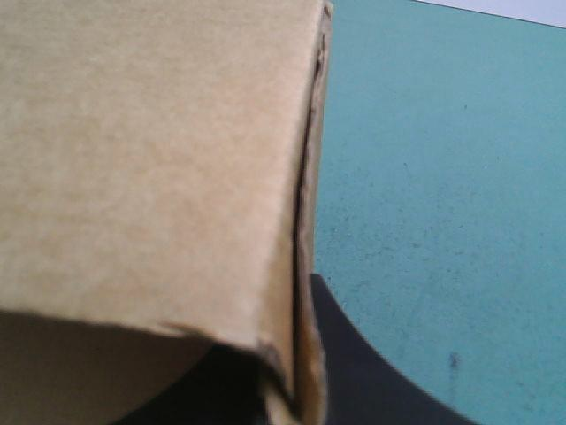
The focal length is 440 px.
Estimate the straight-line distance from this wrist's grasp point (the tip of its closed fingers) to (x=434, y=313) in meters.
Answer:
0.193

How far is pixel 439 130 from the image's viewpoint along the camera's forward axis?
0.366 m

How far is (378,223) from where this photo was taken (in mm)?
316

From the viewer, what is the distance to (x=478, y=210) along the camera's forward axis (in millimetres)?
326

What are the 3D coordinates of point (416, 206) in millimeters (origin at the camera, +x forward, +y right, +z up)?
(325, 99, -11)

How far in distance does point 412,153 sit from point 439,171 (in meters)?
0.025

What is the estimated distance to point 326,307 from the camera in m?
0.099

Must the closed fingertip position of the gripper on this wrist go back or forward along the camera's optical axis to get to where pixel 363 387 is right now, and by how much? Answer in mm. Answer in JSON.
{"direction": "back", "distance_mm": 53}

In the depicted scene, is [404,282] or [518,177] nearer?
[404,282]

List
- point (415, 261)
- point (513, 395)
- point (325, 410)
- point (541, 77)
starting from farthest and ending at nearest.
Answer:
point (541, 77), point (415, 261), point (513, 395), point (325, 410)

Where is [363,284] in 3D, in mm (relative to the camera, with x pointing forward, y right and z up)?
(290, 53, -61)

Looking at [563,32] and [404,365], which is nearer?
[404,365]

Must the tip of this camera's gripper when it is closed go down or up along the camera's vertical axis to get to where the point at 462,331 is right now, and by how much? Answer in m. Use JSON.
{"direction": "down", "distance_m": 0.056}

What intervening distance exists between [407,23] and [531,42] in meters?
0.121

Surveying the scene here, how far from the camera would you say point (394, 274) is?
0.970ft

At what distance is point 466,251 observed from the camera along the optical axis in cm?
30.7

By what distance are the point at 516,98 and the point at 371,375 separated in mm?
388

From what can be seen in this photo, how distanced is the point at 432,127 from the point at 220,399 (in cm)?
34.2

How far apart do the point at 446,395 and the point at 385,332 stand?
4.7 centimetres

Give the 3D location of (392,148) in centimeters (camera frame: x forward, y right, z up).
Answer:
(35.4, 8.9, 3.5)

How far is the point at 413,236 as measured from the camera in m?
0.312

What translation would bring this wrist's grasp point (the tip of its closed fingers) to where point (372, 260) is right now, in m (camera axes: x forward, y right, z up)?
(0.178, 0.061, -0.015)

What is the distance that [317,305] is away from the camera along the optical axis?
10.0 centimetres

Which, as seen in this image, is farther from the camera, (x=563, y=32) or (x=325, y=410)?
(x=563, y=32)

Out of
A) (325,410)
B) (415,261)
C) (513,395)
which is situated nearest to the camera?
(325,410)

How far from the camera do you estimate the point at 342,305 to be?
0.282 metres

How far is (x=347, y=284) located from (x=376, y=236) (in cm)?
4.3
